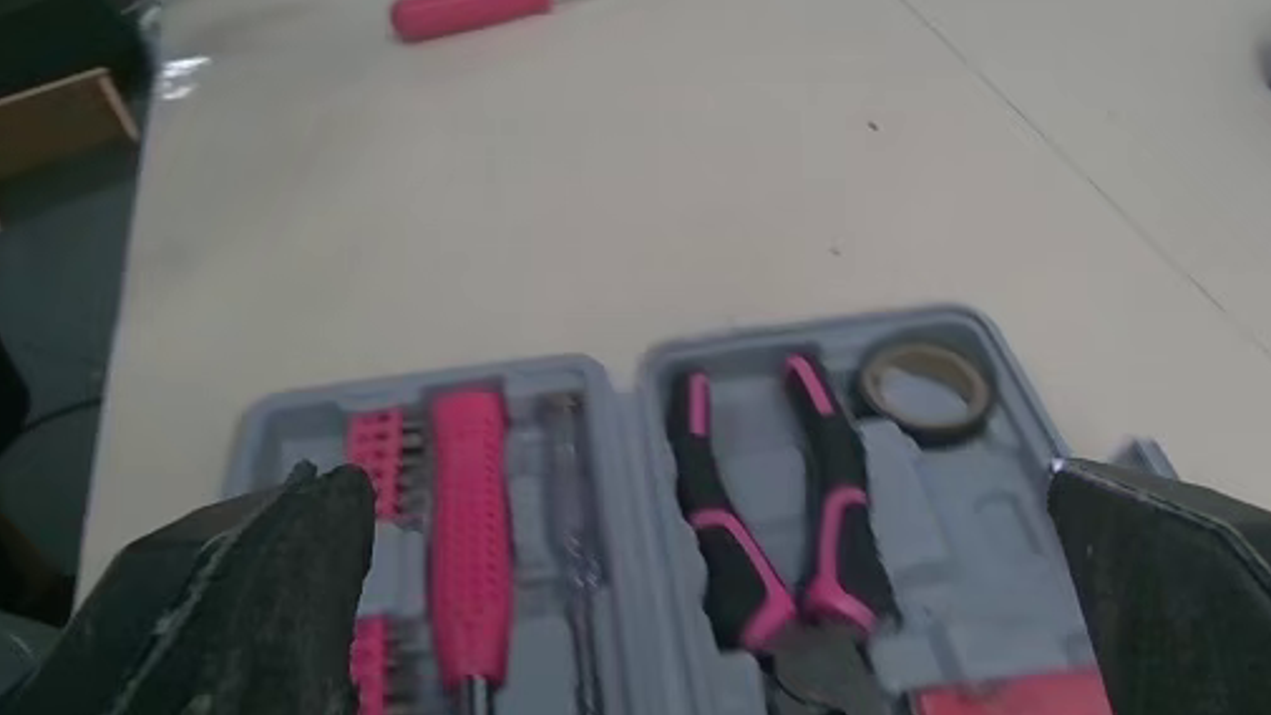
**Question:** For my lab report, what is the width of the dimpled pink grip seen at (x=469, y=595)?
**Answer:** 21 mm

